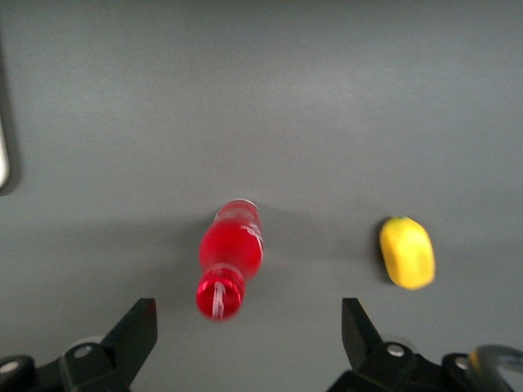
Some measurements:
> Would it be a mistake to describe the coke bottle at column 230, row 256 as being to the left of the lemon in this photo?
no
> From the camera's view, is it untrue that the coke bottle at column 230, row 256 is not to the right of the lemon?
no
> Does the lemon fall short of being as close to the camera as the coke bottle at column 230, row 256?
yes
